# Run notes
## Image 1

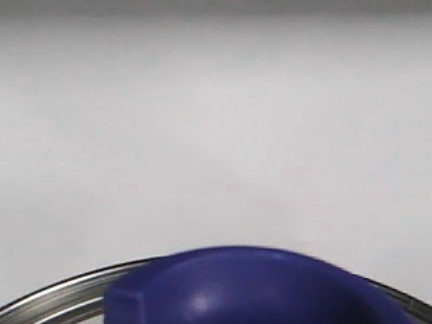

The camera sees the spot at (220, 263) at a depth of 5 inches.
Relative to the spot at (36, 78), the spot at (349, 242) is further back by 6 inches.
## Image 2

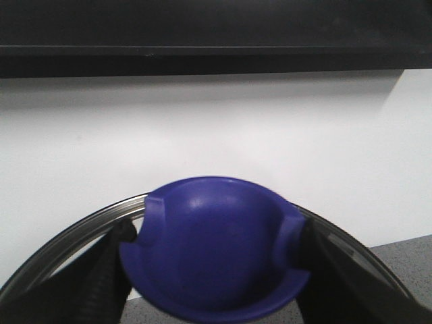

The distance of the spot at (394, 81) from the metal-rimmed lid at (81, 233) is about 15 inches.
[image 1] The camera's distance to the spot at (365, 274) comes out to 19 inches.
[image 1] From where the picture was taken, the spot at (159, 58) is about 14 inches away.
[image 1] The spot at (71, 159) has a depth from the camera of 14 inches.
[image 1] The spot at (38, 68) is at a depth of 13 inches.
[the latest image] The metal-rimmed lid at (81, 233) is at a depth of 6 inches.
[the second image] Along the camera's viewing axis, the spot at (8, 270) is 14 inches out.
